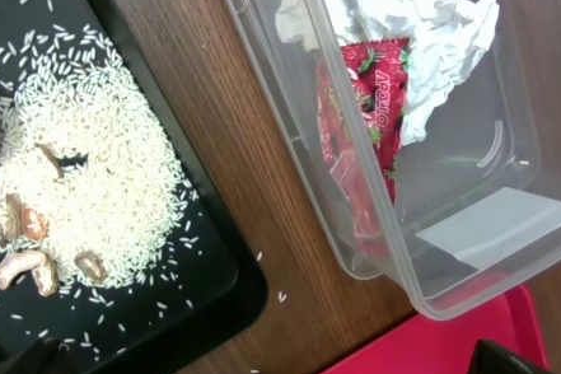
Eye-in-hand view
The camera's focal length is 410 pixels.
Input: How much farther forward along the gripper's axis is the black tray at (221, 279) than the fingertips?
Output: about 0.163 metres
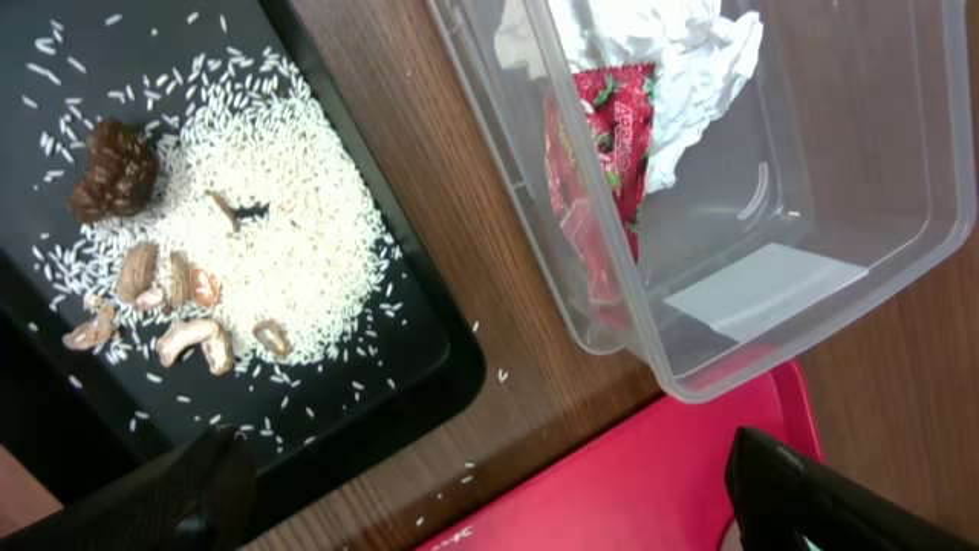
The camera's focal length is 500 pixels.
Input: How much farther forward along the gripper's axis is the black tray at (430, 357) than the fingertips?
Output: about 0.162 metres
